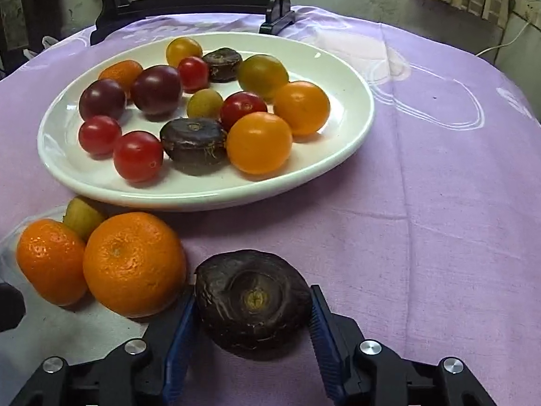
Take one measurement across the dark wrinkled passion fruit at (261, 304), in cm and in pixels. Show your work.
Actual span ~ 4.5 cm
Edge pixels: (196, 304), (311, 304)
Span in pixels = 311 - 196 = 115 px
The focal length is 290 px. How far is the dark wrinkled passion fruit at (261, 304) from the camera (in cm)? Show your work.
Depth = focal length * actual span / span in pixels = 290 * 4.5 / 115 = 11.3 cm
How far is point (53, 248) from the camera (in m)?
0.103
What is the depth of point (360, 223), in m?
0.157
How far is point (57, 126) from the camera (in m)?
0.177
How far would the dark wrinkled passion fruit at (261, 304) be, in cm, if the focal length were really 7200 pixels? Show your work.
Depth = focal length * actual span / span in pixels = 7200 * 4.5 / 115 = 281.7 cm
